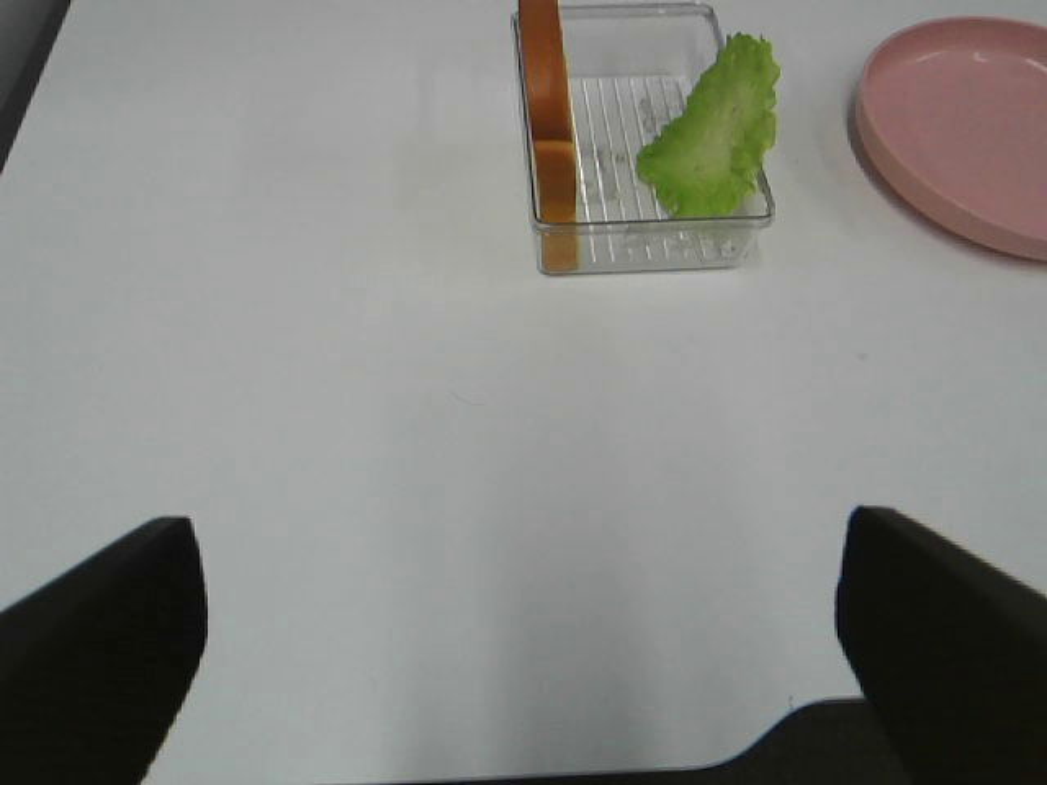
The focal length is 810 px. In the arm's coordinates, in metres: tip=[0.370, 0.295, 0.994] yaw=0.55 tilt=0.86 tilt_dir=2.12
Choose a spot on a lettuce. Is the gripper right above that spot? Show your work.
Lettuce: pixel (715, 133)
Where the gripper would land: (498, 717)
Error right in the picture ≈ 0.124 m
Error up in the picture ≈ 0.324 m
Picture right, in the arm's axes = (cos(yaw), sin(yaw)) = (cos(0.55), sin(0.55)) = (0.853, 0.523)
Picture up, in the arm's axes = (-sin(yaw), cos(yaw)) = (-0.523, 0.853)
Move = error right × picture right + error up × picture up = 0.124 × (0.853, 0.523) + 0.324 × (-0.523, 0.853) = (-0.064, 0.341) m
New position = tip + move = (0.370, 0.295) + (-0.064, 0.341) = (0.306, 0.636) m
Length of the move = √((-0.064)² + 0.341²) = 0.347 m
Lined up (within 0.02 m)? 0.347 ≥ 0.02, so no
